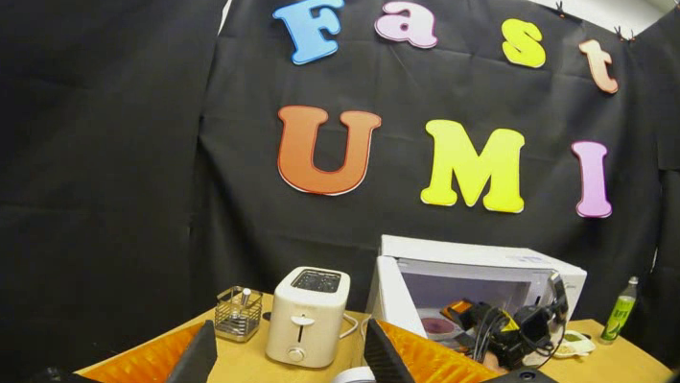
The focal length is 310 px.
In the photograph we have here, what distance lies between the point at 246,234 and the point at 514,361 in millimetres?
833

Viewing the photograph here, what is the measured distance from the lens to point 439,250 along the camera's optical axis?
61.2cm

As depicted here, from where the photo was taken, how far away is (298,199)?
931 mm

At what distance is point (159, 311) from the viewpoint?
810mm

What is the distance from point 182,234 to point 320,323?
0.662m

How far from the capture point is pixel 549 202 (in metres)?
0.869

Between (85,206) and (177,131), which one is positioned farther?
(177,131)

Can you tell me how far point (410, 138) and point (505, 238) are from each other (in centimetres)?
48.0

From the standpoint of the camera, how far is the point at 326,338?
17.85 inches

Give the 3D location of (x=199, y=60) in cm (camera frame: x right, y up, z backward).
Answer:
(-46.9, 51.7, -89.0)

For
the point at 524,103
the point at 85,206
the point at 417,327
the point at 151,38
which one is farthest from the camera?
the point at 524,103

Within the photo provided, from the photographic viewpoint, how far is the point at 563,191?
0.862 m

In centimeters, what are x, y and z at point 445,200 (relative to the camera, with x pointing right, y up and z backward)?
(33.1, -3.0, -91.9)

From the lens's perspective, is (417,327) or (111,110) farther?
(111,110)

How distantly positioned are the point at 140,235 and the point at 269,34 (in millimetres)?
920

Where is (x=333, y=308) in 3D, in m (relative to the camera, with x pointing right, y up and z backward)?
(-0.007, -0.211, -0.455)

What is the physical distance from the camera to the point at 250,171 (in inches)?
37.00

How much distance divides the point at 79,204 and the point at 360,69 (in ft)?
3.227

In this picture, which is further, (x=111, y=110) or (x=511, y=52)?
(x=511, y=52)

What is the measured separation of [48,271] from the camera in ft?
1.609

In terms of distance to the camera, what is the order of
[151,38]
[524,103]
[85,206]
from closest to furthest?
[85,206], [151,38], [524,103]

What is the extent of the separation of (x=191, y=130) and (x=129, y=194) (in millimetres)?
319

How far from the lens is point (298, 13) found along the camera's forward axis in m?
0.993
